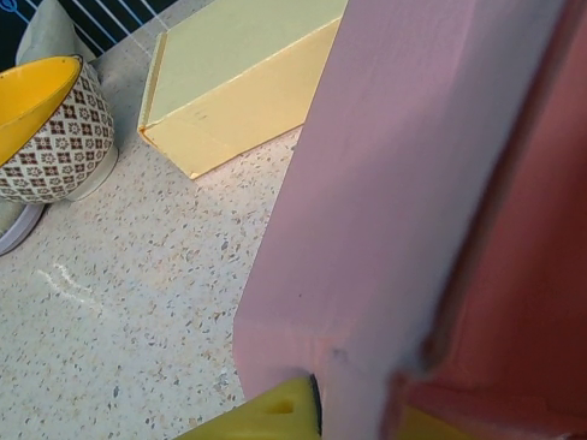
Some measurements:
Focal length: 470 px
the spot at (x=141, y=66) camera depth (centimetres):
43.7
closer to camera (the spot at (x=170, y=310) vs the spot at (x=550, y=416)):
spot at (x=550, y=416)
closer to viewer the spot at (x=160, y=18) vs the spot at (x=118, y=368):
spot at (x=118, y=368)
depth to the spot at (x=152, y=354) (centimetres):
22.2
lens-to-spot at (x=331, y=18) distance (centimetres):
21.7
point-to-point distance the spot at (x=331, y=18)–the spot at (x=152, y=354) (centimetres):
17.7
